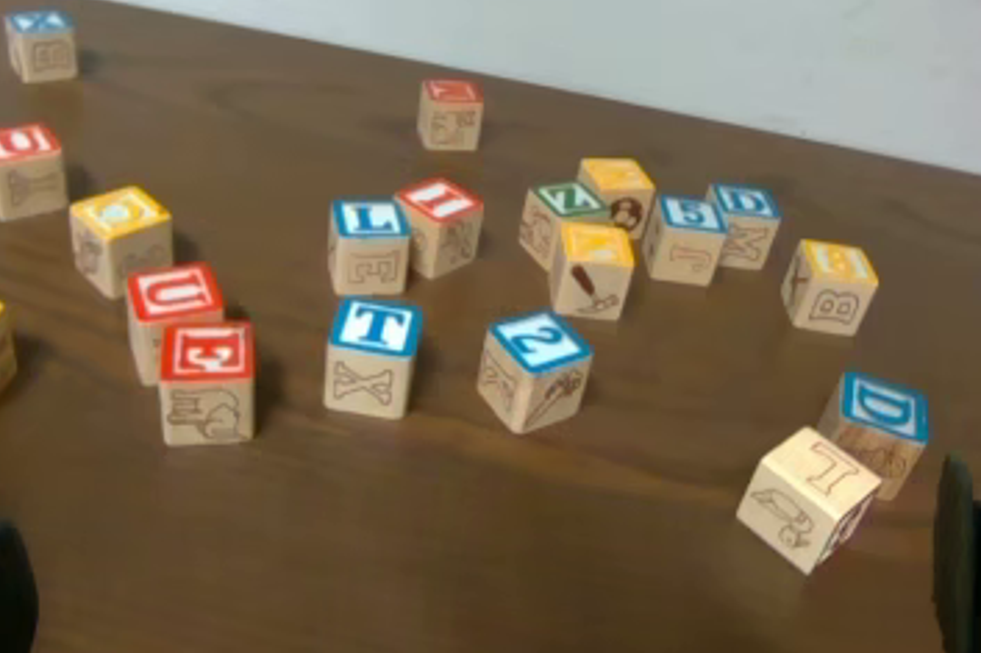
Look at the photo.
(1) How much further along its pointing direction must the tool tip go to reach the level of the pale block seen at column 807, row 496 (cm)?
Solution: 16.3 centimetres
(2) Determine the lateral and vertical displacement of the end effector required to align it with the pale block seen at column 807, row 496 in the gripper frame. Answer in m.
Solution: 0.106 metres right, 0.117 metres down
